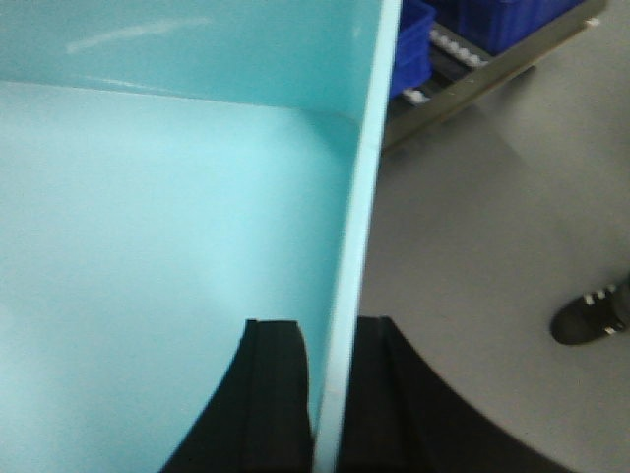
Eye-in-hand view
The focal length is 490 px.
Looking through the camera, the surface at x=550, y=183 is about one hundred thirty-four centimetres away.
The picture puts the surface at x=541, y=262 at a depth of one hundred nineteen centimetres.
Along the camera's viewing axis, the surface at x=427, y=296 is one hundred seventeen centimetres out.
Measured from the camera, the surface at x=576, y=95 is one hundred fifty-two centimetres away.
